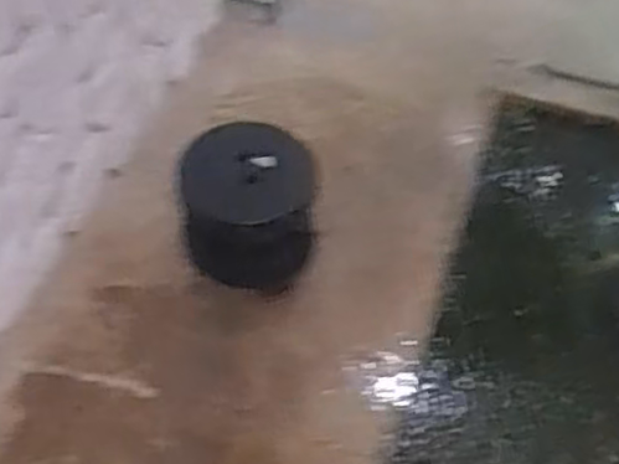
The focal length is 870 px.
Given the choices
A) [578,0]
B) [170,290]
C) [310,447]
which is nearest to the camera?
[310,447]

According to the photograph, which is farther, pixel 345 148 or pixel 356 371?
pixel 345 148

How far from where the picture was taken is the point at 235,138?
1.46 m

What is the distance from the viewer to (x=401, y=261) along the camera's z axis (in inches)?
60.18

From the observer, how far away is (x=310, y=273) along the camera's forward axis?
1475 mm

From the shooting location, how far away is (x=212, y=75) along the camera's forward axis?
5.670 ft

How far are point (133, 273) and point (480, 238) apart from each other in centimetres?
61.6

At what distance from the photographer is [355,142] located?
1.67 metres

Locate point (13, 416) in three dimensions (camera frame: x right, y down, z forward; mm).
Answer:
(-462, 287, 1335)

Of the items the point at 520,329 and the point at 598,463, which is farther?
the point at 520,329

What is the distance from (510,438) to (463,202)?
44.5cm

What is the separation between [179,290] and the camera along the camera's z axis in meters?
1.46

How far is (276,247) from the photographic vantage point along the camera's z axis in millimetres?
1399

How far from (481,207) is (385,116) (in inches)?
10.59

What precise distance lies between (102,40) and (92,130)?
0.523 feet

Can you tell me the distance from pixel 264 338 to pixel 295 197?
0.23 m

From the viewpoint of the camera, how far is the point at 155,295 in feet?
4.76

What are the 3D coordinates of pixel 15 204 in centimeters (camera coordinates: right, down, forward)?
(-45.2, -4.3, 131.2)

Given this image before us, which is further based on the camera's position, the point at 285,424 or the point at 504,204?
the point at 504,204

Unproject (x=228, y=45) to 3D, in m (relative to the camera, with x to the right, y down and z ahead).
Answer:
(-0.167, -0.385, 1.779)

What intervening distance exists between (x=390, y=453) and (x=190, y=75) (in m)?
0.83

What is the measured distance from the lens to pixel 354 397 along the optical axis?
1.38 m

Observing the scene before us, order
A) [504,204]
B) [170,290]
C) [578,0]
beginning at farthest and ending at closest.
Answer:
[578,0] → [504,204] → [170,290]
